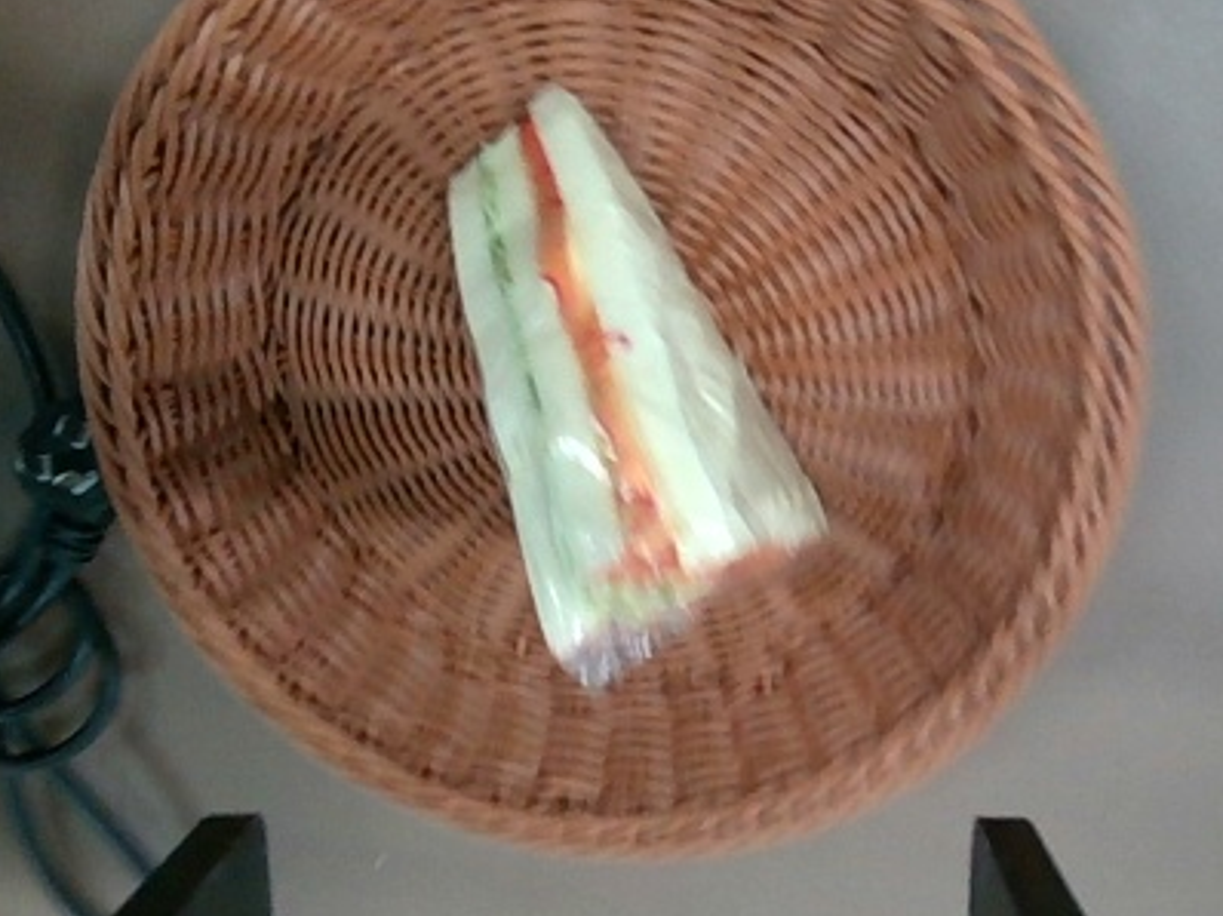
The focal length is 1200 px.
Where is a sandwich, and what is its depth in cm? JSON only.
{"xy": [622, 388], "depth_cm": 27.9}
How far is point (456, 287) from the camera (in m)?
0.354
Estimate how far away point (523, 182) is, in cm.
31.8
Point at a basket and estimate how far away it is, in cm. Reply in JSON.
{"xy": [1021, 192], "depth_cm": 31.4}
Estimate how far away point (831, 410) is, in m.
0.365
